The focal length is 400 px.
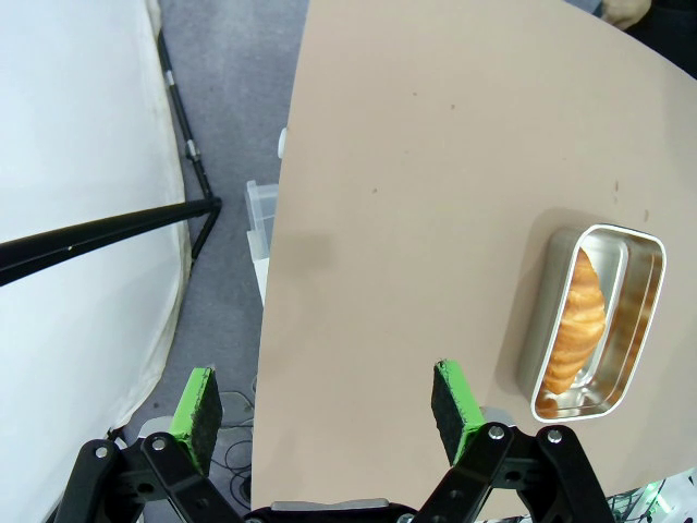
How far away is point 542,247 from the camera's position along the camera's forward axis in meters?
0.330

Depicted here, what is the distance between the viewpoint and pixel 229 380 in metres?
1.281

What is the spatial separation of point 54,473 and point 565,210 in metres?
1.243

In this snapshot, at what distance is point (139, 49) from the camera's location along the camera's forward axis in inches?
35.97

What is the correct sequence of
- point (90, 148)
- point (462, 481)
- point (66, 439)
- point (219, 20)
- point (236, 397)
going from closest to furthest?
point (462, 481)
point (90, 148)
point (66, 439)
point (219, 20)
point (236, 397)

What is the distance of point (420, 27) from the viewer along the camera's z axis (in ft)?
0.910

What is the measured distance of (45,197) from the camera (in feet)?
1.807

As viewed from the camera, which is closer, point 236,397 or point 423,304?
point 423,304

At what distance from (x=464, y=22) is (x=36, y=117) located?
70.8cm

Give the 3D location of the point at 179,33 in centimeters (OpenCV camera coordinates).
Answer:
(-54.0, -74.4, 102.3)

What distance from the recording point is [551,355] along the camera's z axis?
0.320 meters

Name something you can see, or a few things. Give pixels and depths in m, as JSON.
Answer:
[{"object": "tin", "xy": [631, 316], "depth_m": 0.325}]

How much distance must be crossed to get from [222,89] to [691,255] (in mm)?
1210

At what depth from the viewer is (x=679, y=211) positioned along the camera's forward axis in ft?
1.099

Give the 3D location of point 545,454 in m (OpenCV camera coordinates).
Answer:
(0.051, 0.049, 0.086)

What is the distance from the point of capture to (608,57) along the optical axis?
0.290m

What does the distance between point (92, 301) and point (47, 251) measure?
466 millimetres

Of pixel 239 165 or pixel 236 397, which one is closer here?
pixel 239 165
